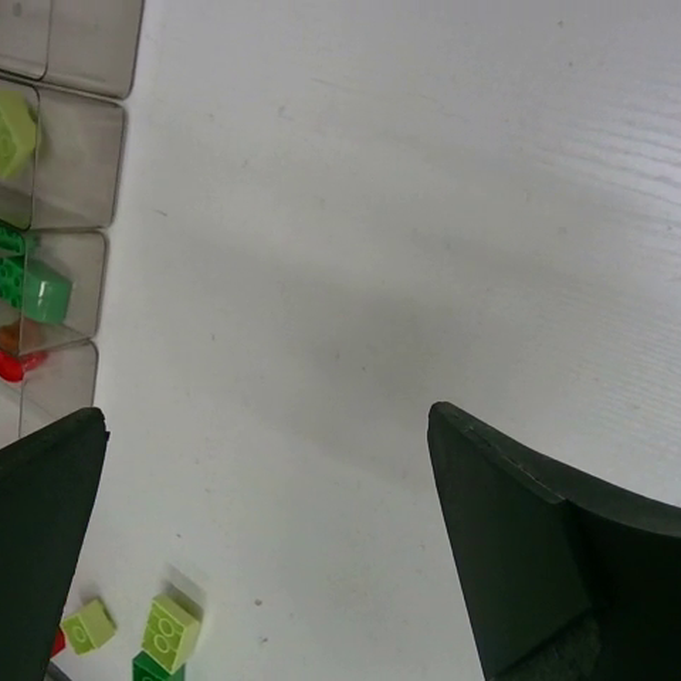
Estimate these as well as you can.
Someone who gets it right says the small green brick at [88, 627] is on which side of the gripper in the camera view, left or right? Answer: Left
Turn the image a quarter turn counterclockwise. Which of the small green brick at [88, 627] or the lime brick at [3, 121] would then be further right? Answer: The small green brick
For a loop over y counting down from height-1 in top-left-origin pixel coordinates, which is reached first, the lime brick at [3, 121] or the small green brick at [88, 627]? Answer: The small green brick
